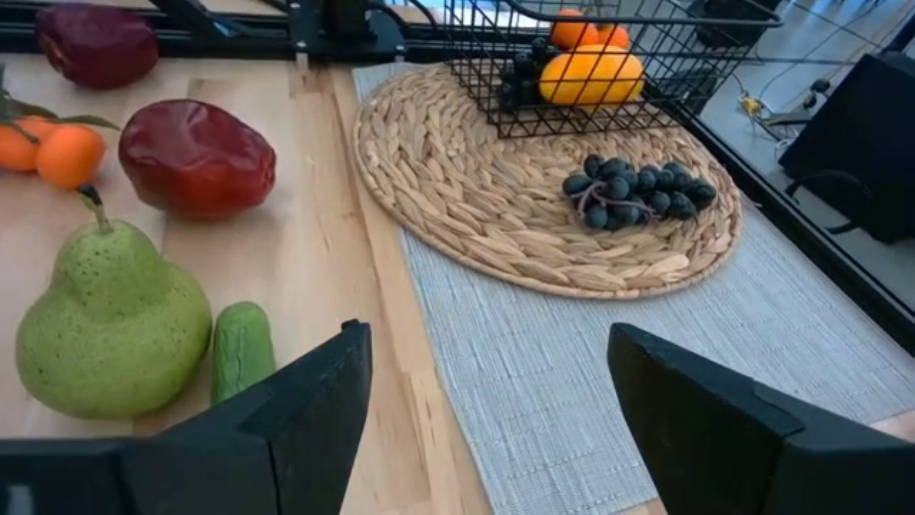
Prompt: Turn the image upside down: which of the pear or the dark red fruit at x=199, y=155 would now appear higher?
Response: the pear

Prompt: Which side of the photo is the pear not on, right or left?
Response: right

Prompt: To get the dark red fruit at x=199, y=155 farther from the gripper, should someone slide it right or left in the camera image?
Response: left

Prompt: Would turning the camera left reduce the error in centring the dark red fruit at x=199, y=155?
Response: yes

